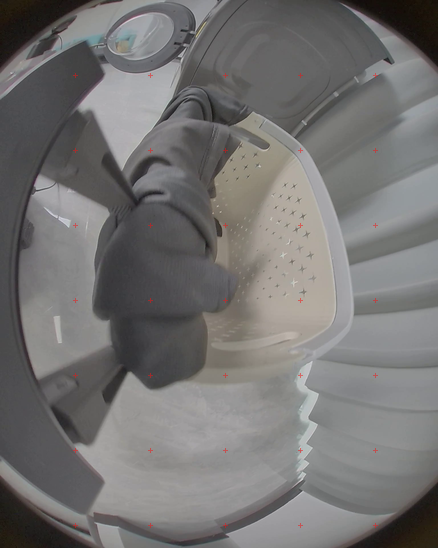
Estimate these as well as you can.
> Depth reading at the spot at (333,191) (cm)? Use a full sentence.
Measured from the camera, the spot at (333,191) is 40 cm away.
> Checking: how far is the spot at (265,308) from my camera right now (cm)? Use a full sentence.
The distance from the camera to the spot at (265,308) is 30 cm.
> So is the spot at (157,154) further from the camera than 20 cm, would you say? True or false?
false
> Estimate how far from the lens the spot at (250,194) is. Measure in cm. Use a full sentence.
The estimated depth of the spot at (250,194) from the camera is 37 cm.
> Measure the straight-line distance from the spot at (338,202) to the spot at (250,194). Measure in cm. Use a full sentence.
The straight-line distance between the spot at (338,202) and the spot at (250,194) is 36 cm.
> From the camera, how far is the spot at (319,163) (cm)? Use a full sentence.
The distance from the camera to the spot at (319,163) is 39 cm.
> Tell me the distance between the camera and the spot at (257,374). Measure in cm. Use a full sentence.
In camera coordinates, the spot at (257,374) has a depth of 8 cm.
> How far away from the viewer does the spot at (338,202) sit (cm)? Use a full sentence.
The distance between the lens and the spot at (338,202) is 42 cm.
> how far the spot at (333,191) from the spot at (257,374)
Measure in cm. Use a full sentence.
From the spot at (333,191) to the spot at (257,374) it is 62 cm.
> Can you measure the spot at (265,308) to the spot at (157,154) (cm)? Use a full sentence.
distance from the spot at (265,308) to the spot at (157,154) is roughly 30 cm
